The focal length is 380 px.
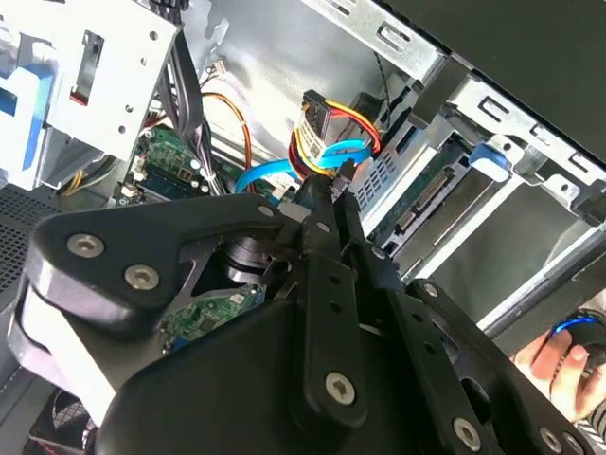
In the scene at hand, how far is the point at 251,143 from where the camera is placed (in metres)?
0.29

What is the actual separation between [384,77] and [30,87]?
9.10 inches

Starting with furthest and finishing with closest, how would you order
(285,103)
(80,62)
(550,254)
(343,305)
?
(285,103), (550,254), (80,62), (343,305)

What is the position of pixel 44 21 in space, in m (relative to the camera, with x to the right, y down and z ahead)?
(-0.091, -0.072, 0.132)

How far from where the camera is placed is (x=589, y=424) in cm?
66.3

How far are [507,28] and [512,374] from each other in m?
0.10

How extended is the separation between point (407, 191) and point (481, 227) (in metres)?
0.11

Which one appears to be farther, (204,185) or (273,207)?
(204,185)

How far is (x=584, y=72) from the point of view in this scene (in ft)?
0.41

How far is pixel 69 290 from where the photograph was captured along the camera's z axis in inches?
2.49

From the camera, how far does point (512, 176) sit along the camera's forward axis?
0.17 metres

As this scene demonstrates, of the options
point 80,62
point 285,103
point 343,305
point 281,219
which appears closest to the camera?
point 343,305

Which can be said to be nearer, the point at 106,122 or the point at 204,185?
the point at 106,122

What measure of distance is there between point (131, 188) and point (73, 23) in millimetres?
190

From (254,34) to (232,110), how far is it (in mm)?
59

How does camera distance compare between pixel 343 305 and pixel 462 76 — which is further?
pixel 462 76

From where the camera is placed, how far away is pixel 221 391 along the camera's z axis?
0.198 ft

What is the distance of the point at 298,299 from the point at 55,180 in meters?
0.16

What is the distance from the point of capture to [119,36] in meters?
0.14

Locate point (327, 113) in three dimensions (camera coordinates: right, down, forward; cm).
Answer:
(1.3, -5.7, 19.1)

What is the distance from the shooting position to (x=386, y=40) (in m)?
0.13

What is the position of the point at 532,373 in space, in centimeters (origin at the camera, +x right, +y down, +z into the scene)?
(24.6, 15.7, 39.5)

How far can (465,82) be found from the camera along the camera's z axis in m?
0.14
